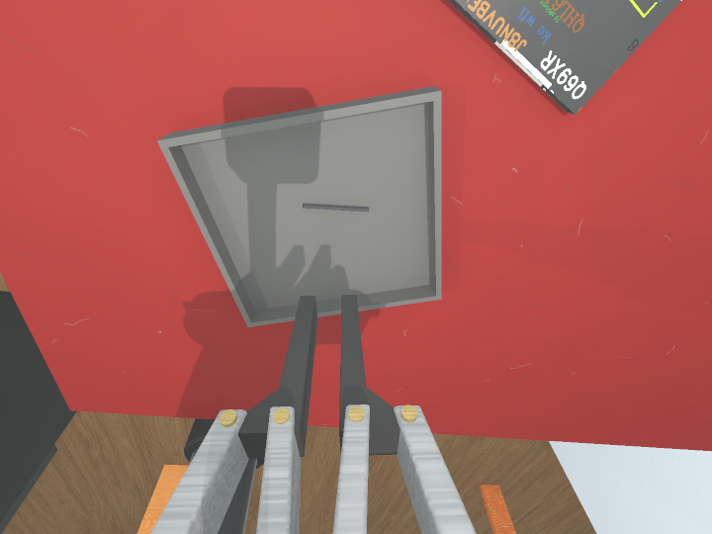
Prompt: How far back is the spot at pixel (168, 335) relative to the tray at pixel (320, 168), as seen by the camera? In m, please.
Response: 0.08m

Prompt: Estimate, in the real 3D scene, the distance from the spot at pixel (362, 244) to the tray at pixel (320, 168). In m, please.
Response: 0.06m

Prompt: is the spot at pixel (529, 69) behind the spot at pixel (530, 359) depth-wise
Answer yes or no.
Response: no

